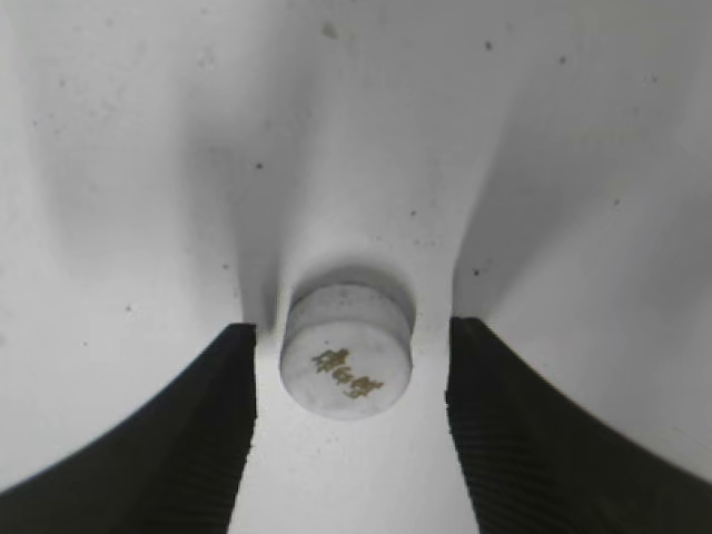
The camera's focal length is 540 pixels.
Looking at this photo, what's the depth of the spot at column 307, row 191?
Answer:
~0.110m.
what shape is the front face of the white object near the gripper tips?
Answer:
Round
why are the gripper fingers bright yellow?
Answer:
They aren't yellow, the fingers are black.
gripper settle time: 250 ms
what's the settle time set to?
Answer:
250 ms
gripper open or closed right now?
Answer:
It's open, with a gap between the two fingers.
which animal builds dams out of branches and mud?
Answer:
The beaver
